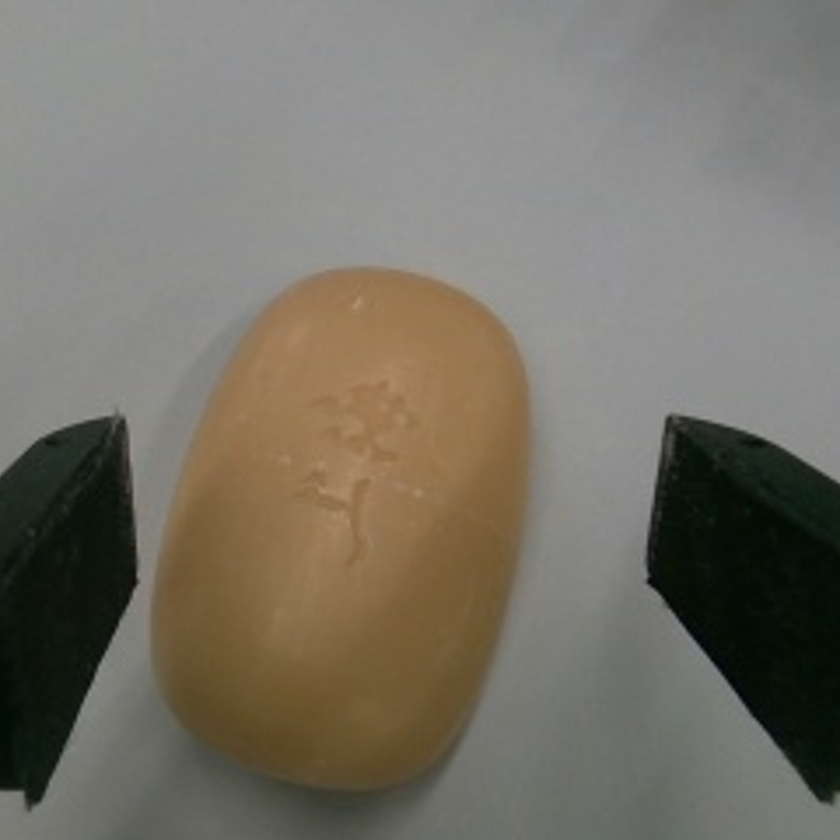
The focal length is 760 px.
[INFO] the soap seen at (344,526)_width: 58 mm
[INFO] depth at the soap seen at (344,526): 120 mm
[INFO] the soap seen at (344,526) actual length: 90 mm
